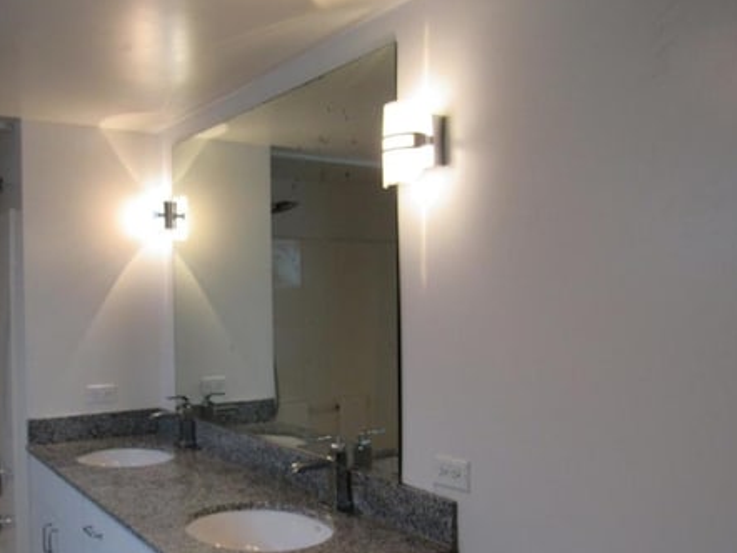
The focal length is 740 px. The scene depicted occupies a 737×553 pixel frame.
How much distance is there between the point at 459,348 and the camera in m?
1.79

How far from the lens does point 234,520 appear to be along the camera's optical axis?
2104 millimetres

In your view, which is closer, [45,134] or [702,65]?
[702,65]

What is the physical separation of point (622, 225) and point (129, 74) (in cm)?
169

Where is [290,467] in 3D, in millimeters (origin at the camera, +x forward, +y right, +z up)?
(2226, -237, -584)

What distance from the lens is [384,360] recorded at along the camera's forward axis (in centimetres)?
204

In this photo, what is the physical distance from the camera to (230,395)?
9.37ft

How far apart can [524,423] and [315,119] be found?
3.95ft

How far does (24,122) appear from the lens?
2.96 metres

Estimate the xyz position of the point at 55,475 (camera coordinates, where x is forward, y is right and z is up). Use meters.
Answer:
(2.61, -1.15, -0.73)

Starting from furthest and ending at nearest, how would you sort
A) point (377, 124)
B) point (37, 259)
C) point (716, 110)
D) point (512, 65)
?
point (37, 259) > point (377, 124) > point (512, 65) > point (716, 110)

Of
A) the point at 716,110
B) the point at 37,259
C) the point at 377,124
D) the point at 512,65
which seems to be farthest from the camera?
the point at 37,259

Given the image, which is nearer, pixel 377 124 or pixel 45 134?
pixel 377 124

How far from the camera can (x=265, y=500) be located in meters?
2.16

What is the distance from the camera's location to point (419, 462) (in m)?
1.90

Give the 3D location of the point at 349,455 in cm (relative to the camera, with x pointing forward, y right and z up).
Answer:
(210, -6, -51)

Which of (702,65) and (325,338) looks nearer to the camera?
(702,65)

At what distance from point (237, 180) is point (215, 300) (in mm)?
497

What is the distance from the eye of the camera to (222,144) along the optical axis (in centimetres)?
287

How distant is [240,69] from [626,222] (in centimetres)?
148

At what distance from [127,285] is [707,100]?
252cm

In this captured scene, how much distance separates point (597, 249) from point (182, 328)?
2.12 meters

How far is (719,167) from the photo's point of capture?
4.25ft
